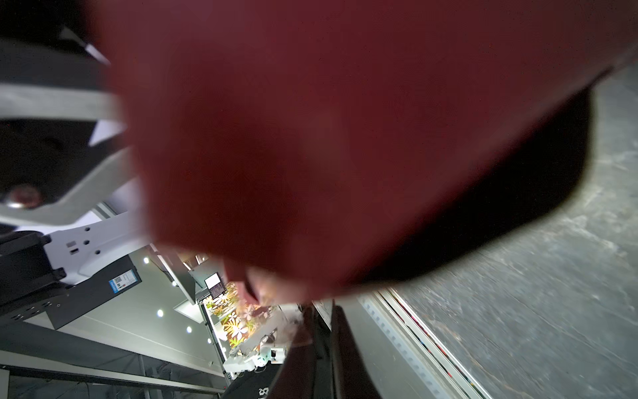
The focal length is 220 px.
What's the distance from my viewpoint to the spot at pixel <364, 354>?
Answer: I'd say 53.0cm.
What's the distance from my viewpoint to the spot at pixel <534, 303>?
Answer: I'd say 14.1cm.
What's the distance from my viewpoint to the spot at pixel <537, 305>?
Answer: I'd say 14.0cm.
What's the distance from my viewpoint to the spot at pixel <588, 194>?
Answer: I'd say 9.9cm.
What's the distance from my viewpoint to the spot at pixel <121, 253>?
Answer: I'd say 33.3cm.
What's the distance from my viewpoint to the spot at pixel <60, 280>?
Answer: I'd say 28.1cm.
